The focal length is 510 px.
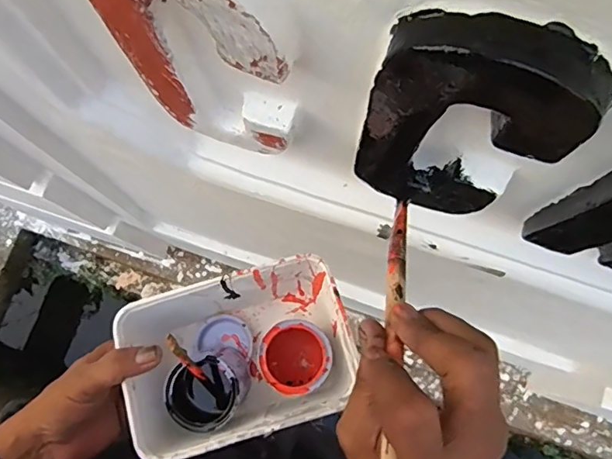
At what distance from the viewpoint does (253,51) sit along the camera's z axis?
0.23 m

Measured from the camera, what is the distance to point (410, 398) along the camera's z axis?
0.22m

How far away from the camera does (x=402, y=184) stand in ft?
1.12

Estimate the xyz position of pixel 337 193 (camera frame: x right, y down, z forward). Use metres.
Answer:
(0.027, -0.031, 0.438)

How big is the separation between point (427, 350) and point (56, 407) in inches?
11.40

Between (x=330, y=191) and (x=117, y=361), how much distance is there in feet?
0.70

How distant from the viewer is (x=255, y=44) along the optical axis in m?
0.23

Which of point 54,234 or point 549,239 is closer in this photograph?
point 549,239

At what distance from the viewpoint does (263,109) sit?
12.72 inches

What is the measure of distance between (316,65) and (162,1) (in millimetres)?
79

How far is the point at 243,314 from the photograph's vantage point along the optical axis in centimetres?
46.2

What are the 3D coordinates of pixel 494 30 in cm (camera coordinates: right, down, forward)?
(6.6, -6.9, 18.2)

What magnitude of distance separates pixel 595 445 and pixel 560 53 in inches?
60.43

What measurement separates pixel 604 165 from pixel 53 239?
154.1cm

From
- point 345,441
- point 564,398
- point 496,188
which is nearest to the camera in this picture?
point 345,441

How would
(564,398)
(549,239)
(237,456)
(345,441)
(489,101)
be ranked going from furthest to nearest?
(564,398) > (237,456) > (549,239) > (345,441) > (489,101)

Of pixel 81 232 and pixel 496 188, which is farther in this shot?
pixel 81 232

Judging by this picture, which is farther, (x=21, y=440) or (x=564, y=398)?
(x=564, y=398)

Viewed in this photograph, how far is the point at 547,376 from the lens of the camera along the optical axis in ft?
4.13

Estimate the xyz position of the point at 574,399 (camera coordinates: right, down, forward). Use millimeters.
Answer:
(645, 410, 1258)

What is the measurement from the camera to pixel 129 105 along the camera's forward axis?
0.39 metres

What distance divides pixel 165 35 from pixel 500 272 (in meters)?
0.33

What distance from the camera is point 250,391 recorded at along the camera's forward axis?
44.4cm
